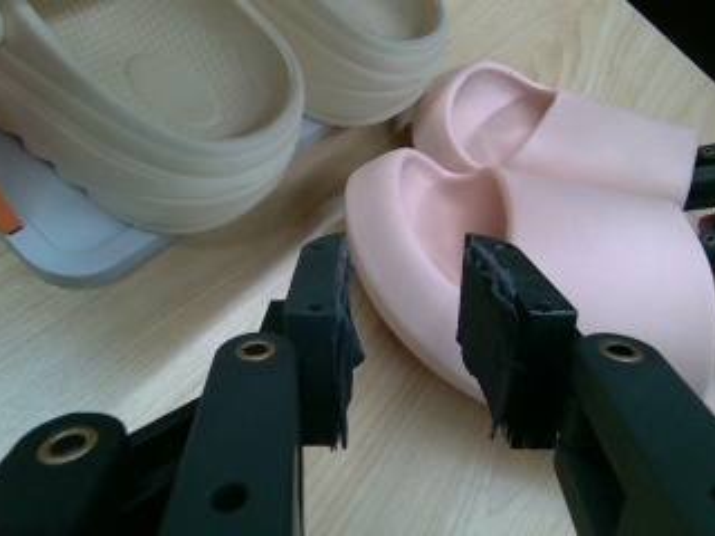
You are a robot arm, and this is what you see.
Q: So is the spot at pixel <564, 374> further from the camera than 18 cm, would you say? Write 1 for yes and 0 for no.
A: 0
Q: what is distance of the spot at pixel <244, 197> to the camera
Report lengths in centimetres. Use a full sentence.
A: By my estimate, the spot at pixel <244, 197> is 18.0 cm from the camera.
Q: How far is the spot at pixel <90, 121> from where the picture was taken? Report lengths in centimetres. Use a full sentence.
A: The estimated depth of the spot at pixel <90, 121> from the camera is 15.1 cm.
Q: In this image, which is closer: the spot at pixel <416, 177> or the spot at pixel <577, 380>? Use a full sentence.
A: Depth-wise, of the spot at pixel <416, 177> and the spot at pixel <577, 380>, the nearer is the spot at pixel <577, 380>.
